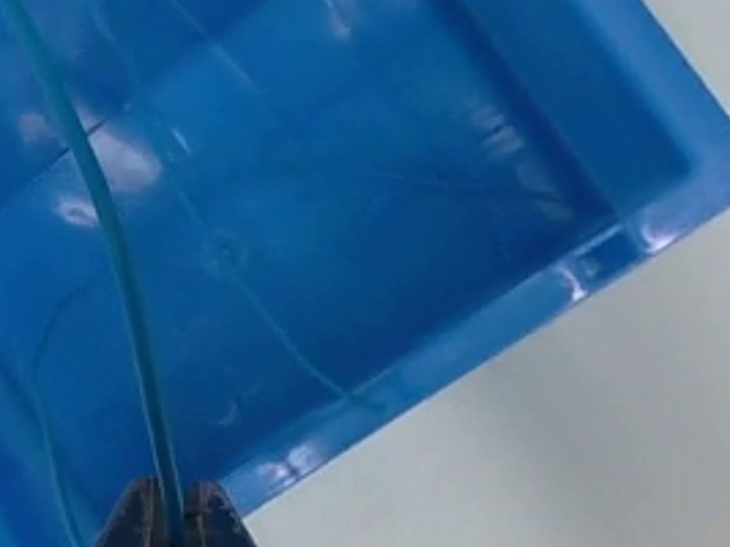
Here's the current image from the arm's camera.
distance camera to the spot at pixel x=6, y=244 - 37.9 cm
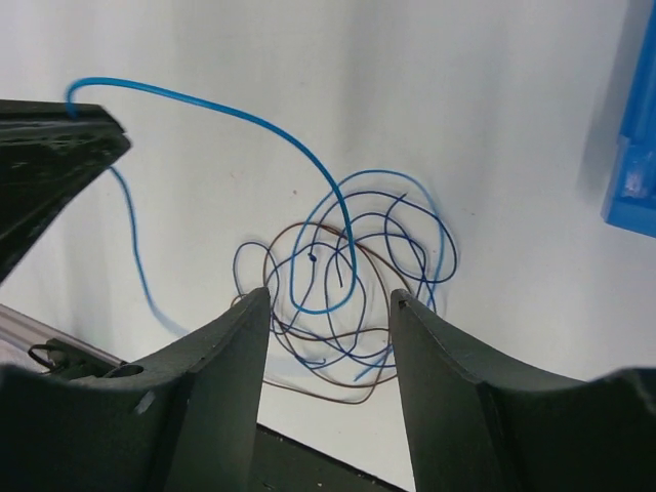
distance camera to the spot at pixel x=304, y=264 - 35.1 cm
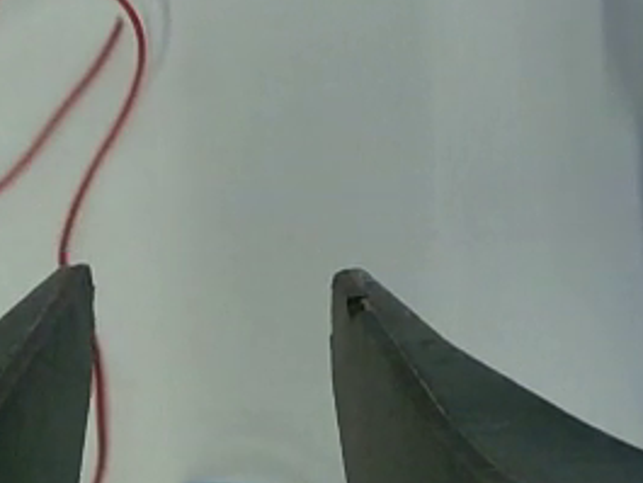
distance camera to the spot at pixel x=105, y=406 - 39.9 cm
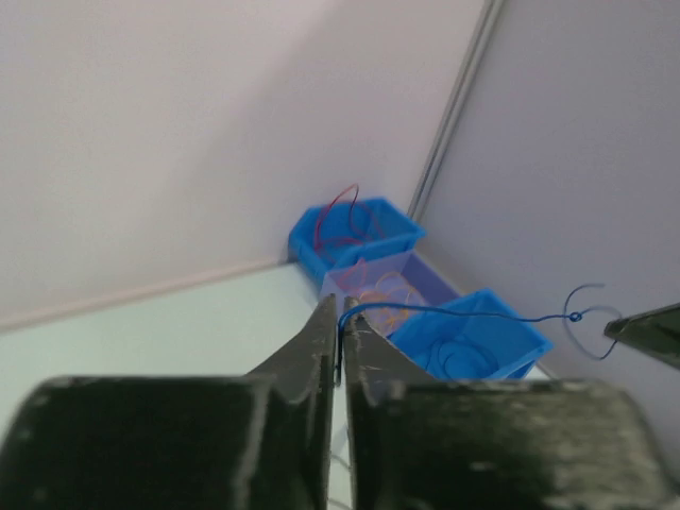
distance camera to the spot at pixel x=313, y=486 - 6.5 cm
